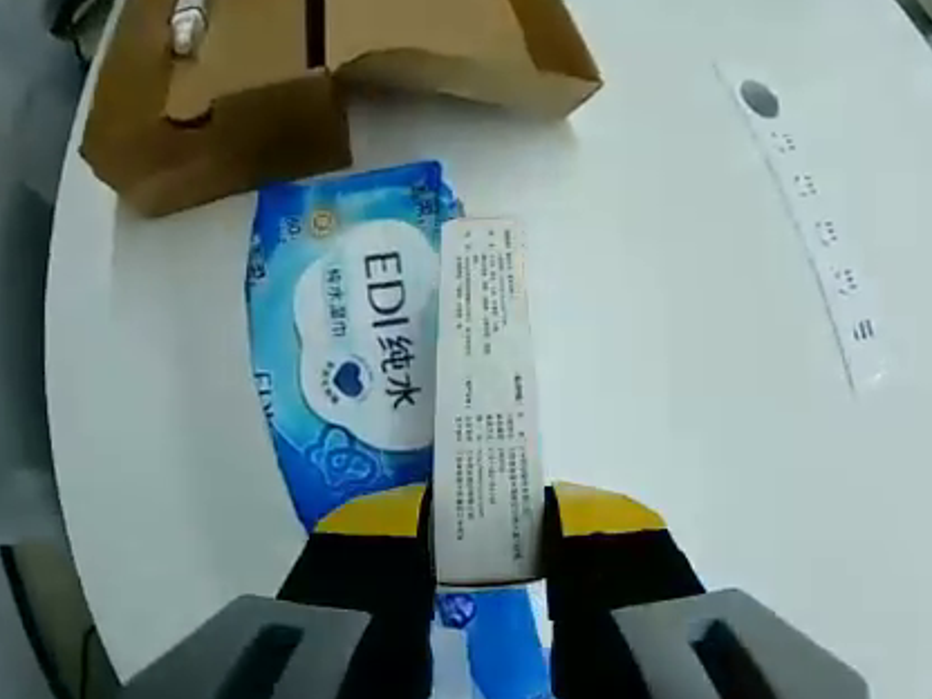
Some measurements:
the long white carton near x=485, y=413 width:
2.5 cm
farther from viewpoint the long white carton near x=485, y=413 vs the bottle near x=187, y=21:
The bottle
